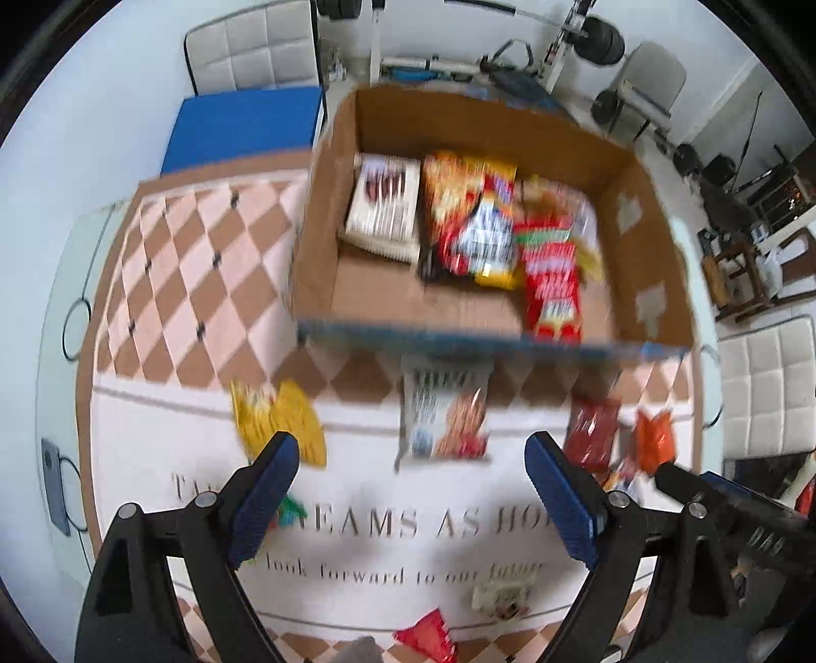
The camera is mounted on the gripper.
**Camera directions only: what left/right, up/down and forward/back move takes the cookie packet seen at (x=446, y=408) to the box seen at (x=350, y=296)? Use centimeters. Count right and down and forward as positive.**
-8.4, -9.8, +1.4

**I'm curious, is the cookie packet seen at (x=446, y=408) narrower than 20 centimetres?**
yep

